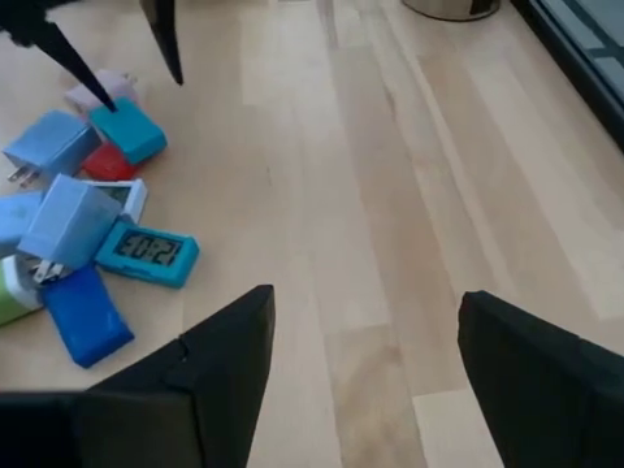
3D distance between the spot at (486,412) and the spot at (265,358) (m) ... 0.049
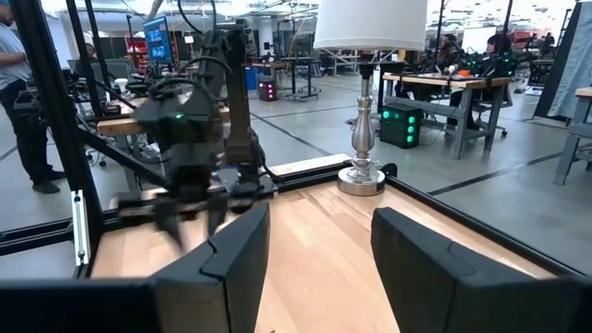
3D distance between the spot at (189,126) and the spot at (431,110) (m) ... 3.589
